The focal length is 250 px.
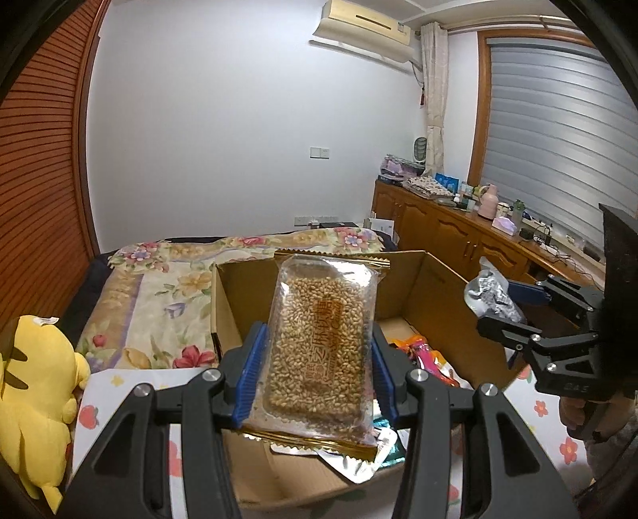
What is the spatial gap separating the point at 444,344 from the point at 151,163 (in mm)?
1975

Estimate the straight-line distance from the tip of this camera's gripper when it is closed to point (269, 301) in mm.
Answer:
173

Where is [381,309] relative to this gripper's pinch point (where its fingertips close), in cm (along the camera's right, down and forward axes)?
(10.3, 3.4, 24.2)

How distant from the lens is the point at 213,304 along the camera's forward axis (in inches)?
7.63

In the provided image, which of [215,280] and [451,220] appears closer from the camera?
[215,280]

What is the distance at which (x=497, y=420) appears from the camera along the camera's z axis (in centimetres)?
4.8

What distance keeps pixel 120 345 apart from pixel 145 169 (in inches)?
59.54

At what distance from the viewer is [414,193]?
171.6cm

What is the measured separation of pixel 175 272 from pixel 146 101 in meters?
1.38

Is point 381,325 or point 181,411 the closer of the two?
point 181,411

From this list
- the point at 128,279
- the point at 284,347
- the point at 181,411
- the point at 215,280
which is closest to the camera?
the point at 181,411

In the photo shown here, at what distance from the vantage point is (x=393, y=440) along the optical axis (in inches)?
7.73

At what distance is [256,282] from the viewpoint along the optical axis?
27.7 centimetres

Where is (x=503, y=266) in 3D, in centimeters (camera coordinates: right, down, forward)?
(104.2, 0.4, 107.3)

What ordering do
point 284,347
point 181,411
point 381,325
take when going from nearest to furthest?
point 181,411
point 284,347
point 381,325

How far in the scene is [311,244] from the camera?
1.22 m

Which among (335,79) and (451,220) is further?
(335,79)

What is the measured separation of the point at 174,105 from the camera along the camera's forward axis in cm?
124.9

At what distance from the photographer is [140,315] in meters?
0.61

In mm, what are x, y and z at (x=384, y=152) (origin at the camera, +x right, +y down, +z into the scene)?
(628, -1042, 2033)

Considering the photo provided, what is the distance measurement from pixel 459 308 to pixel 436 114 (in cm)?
201.9

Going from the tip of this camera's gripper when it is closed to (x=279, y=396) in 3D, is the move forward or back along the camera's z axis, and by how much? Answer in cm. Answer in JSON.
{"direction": "back", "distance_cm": 4.4}

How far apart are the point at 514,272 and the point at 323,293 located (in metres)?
1.39

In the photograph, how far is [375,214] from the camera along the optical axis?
7.384ft

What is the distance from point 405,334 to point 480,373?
14.1 cm

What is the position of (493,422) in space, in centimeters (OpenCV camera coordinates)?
(5.2, 4.6, 4.6)

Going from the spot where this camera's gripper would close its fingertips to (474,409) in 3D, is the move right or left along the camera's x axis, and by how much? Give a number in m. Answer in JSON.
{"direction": "right", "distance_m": 0.052}
